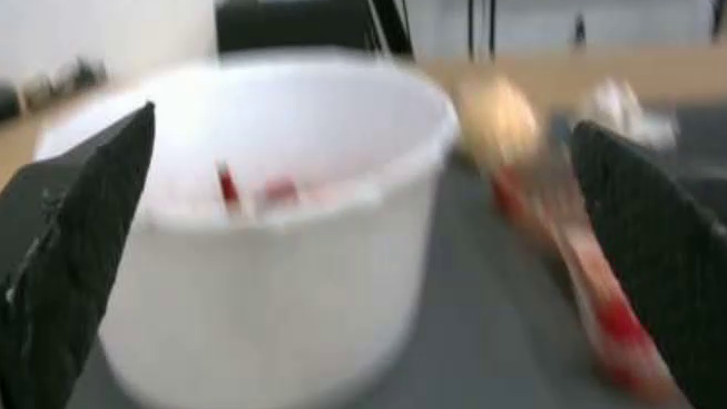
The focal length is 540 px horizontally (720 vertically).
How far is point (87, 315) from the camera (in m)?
0.098
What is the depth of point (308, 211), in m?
0.231
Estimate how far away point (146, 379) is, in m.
0.276
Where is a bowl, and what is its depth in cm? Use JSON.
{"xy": [275, 226], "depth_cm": 22.9}
